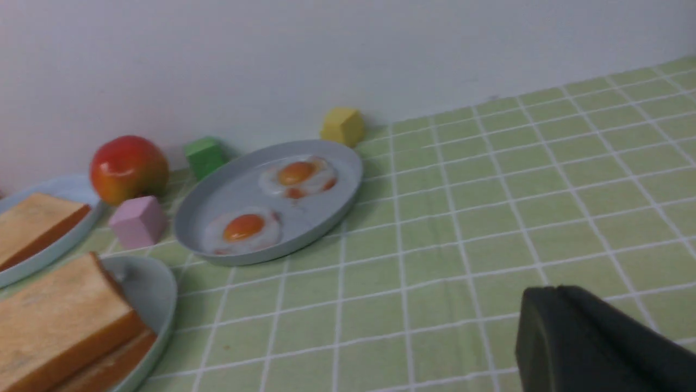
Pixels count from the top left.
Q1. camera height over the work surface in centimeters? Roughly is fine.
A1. 26 centimetres.

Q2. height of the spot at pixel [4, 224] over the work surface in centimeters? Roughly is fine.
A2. 2 centimetres.

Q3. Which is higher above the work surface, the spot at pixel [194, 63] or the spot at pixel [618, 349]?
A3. The spot at pixel [618, 349].

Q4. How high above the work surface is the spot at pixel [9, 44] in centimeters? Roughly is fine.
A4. 18 centimetres.

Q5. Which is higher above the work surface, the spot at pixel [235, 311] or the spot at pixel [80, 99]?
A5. The spot at pixel [80, 99].

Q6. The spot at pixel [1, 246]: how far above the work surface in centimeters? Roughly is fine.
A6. 2 centimetres.

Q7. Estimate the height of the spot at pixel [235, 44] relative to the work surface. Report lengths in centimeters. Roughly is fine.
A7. 12 centimetres.

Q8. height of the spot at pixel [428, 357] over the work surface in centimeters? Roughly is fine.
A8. 0 centimetres.

